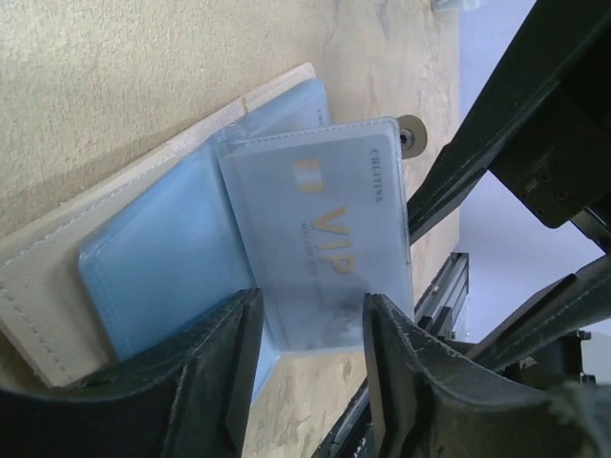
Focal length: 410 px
Compute the depth of the card holder located at (17, 277) in camera coordinates.
Options: 183mm | 86mm | 828mm | 390mm
Answer: 86mm
You're trying to reach the card holder located at (17, 277). Move left or right?
Options: left | right
Answer: left
